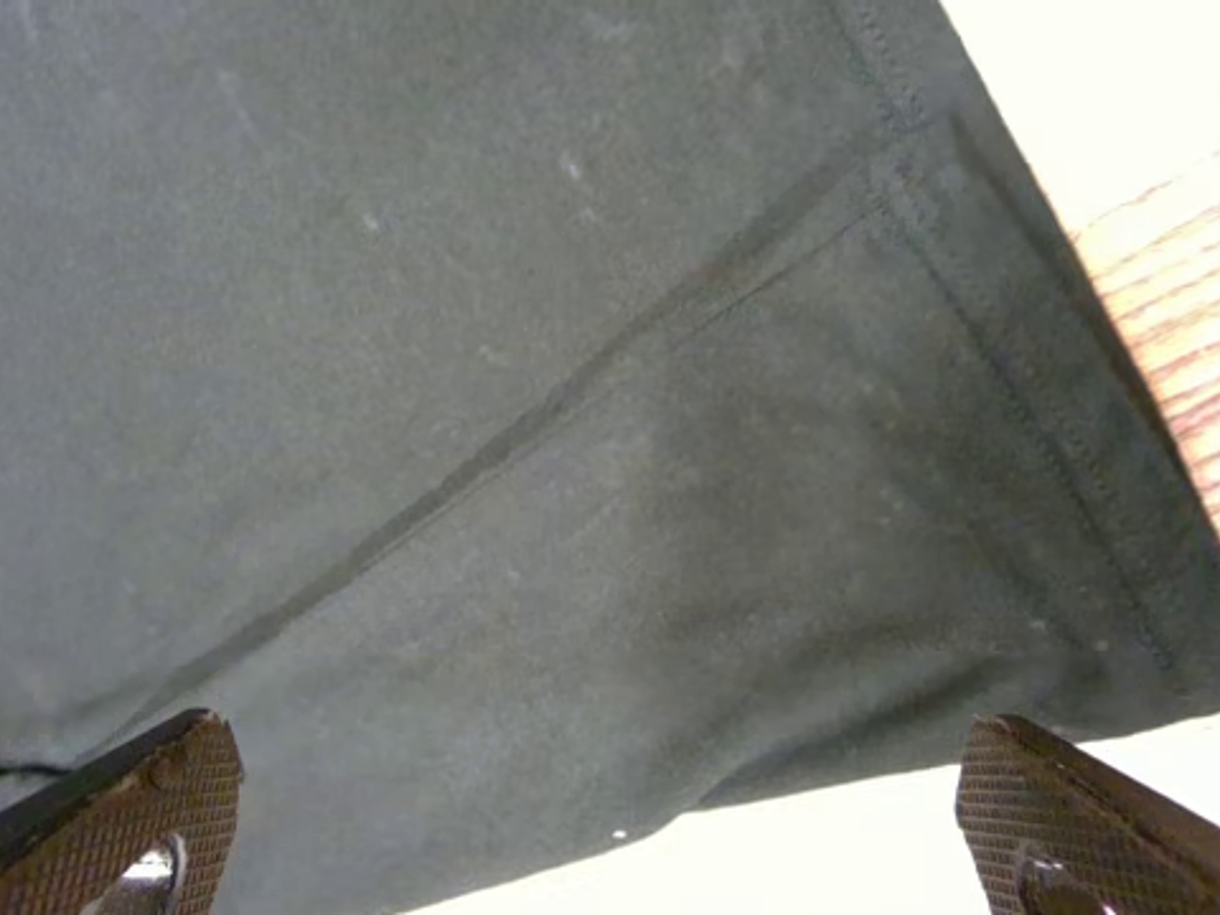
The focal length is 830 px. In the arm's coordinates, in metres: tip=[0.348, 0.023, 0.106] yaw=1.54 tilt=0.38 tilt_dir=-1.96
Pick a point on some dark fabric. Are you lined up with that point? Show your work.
Dark fabric: pixel (466, 385)
Where the gripper would land: (767, 470)
Error right in the image ≈ -0.082 m
Error up in the image ≈ 0.013 m
Image right, in the arm's axes = (cos(yaw), sin(yaw)) = (cos(1.54), sin(1.54)) = (0.031, 1.000)
Image up, in the arm's axes = (-sin(yaw), cos(yaw)) = (-1.000, 0.031)
Move = error right × image right + error up × image up = -0.082 × (0.031, 1.000) + 0.013 × (-1.000, 0.031) = (-0.016, -0.082) m
Target = tip + move = (0.348, 0.023) + (-0.016, -0.082) = (0.332, -0.059) m
Length of the move = √((-0.016)² + (-0.082)²) = 0.084 m
Lined up (within 0.02 m)? 0.084 ≥ 0.02, so no
